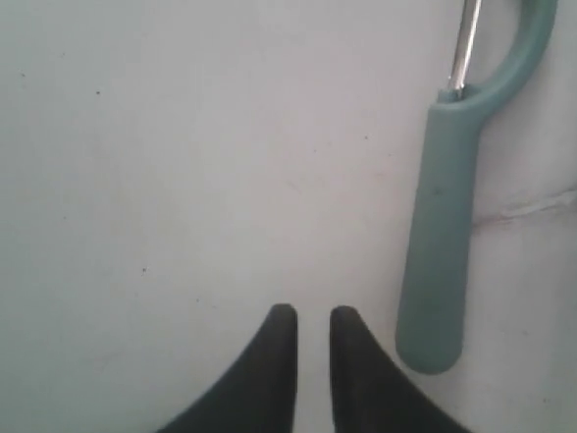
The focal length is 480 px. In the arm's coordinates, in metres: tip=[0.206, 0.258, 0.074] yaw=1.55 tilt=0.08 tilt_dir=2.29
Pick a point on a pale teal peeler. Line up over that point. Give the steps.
Pale teal peeler: pixel (441, 226)
Where the gripper would land: (305, 252)
Gap right in the image ~ 0.045 m
Gap up in the image ~ 0.017 m
Image right, in the arm's axes = (cos(yaw), sin(yaw)) = (cos(1.55), sin(1.55)) = (0.021, 1.000)
Image up, in the arm's axes = (-sin(yaw), cos(yaw)) = (-1.000, 0.021)
Move = gap right * image right + gap up * image up = 0.045 * (0.021, 1.000) + 0.017 * (-1.000, 0.021) = (-0.016, 0.045) m
New position = tip + move = (0.206, 0.258) + (-0.016, 0.045) = (0.190, 0.303) m
Length of the move = sqrt((-0.016)**2 + 0.045**2) = 0.048 m
Already lined up (within 0.02 m)? 0.048 >= 0.02, so no
